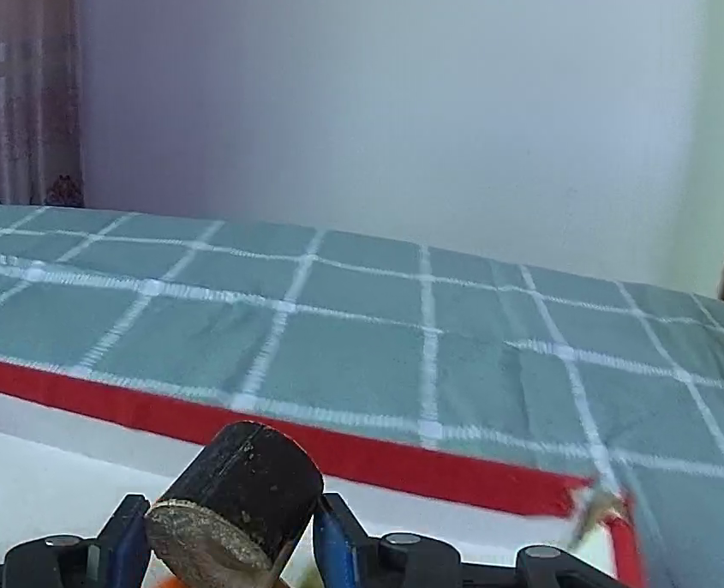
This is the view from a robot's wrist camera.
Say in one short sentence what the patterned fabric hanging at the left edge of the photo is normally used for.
It looks like a curtain, which is normally used to cover a window and block light.
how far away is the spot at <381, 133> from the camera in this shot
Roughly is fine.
~41 inches
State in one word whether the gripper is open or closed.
Open
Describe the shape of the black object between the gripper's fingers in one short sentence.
It is shaped like a short cylinder.
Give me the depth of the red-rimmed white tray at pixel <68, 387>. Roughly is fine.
~10 inches
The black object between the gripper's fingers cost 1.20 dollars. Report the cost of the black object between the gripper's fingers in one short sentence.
The black object cost 1.20 dollars.
